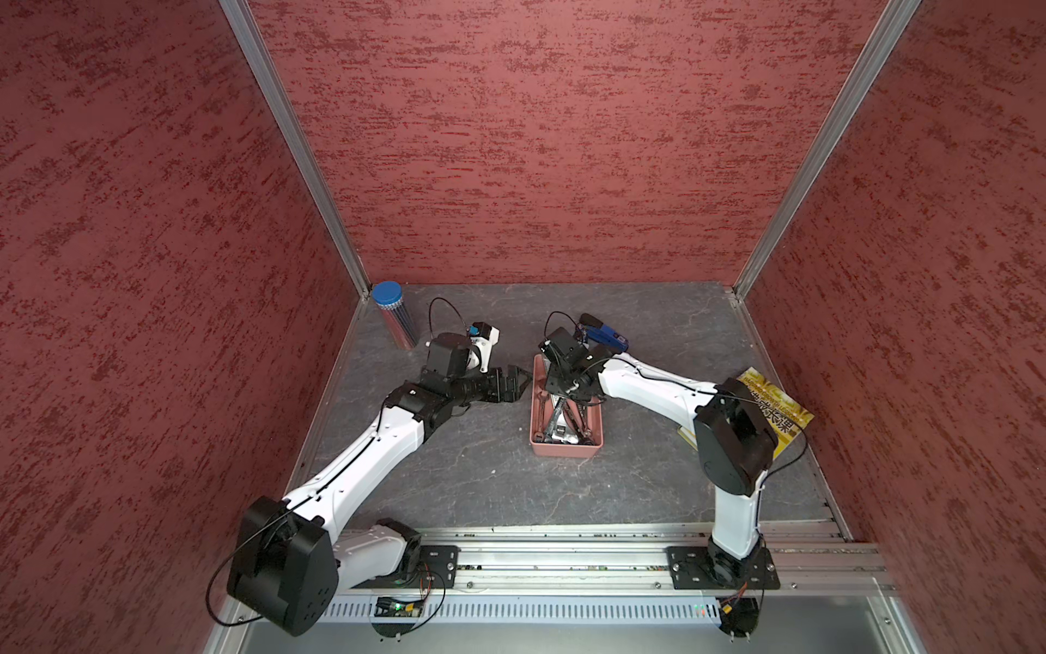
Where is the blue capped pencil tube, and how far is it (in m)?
(387, 296), 0.937 m
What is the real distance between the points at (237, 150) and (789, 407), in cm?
129.3
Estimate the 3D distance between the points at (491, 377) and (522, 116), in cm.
57.4
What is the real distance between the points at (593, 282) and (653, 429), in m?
0.504
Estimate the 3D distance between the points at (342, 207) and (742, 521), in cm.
112.0
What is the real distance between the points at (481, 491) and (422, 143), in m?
0.796
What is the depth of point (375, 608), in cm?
72.5
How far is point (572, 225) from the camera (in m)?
1.093
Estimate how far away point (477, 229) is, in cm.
110.1
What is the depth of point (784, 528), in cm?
82.6
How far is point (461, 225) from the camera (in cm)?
109.3
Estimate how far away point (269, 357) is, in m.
0.834
